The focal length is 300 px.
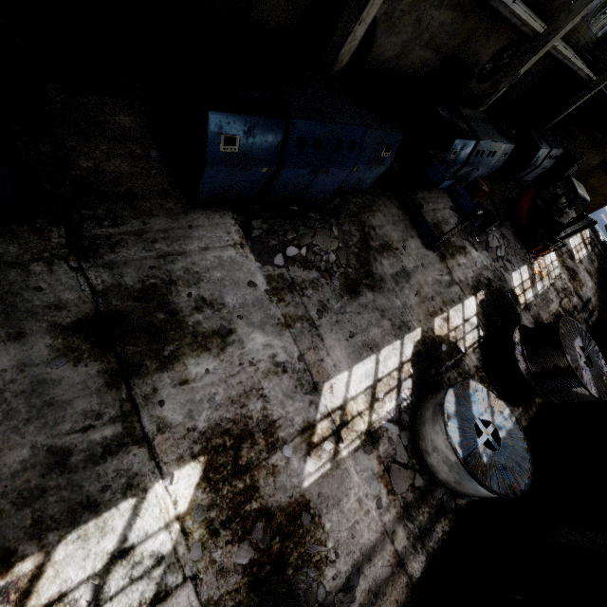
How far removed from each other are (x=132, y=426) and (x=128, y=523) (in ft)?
3.57

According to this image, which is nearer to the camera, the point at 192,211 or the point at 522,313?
the point at 192,211

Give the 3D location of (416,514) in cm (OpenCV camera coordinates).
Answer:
(208, 387, 557)

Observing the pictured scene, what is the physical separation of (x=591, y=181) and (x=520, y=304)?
17.4 metres

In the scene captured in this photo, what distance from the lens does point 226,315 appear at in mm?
5266

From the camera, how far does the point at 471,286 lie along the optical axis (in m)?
9.70

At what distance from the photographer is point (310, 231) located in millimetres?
6586

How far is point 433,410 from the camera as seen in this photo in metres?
5.95

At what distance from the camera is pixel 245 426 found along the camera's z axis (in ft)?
15.4

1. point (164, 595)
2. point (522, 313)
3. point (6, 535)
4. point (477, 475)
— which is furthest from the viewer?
point (522, 313)

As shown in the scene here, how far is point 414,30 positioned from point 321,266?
11288 mm

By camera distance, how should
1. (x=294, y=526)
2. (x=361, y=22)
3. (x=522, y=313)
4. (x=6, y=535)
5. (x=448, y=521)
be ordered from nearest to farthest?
(x=6, y=535)
(x=294, y=526)
(x=448, y=521)
(x=361, y=22)
(x=522, y=313)

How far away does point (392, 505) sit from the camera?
5402 mm

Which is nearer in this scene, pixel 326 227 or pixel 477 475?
pixel 477 475

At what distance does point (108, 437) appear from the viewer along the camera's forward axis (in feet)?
12.6

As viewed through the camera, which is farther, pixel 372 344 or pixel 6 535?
pixel 372 344

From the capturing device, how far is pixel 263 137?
5.30 m

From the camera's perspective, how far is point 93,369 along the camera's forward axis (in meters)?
4.05

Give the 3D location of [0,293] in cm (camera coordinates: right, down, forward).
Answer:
(-388, -13, 389)

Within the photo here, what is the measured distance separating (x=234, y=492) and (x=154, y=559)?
112 centimetres

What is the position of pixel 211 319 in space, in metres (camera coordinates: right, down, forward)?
(-1.56, 0.26, 5.11)

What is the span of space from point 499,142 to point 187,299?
40.0 feet

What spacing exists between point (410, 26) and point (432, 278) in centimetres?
982
